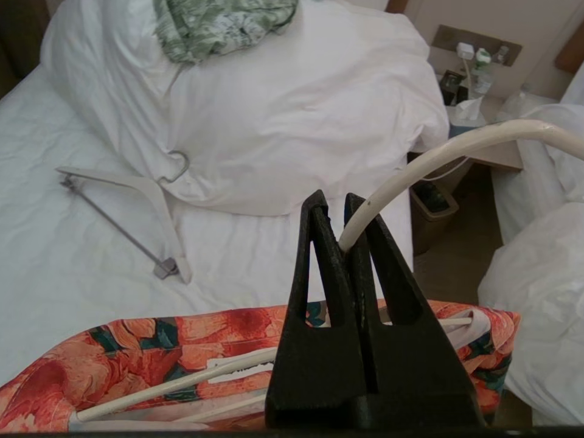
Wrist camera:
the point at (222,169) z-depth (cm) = 93.8
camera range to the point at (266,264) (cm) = 93.1
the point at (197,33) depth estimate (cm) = 83.7
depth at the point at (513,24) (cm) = 136.5
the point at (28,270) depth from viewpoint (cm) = 85.2
